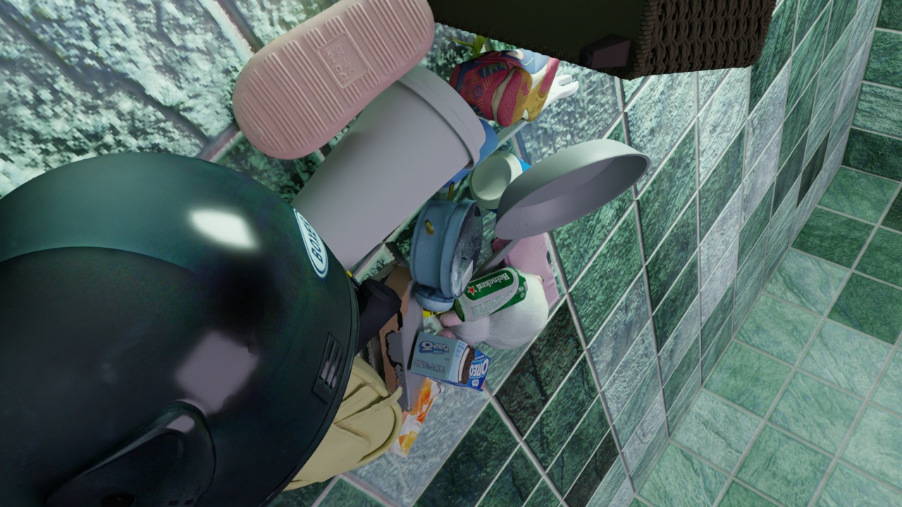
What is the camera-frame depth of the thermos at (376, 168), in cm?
65.2
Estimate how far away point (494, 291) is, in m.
0.867
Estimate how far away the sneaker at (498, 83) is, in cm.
78.5
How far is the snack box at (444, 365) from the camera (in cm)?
91.1
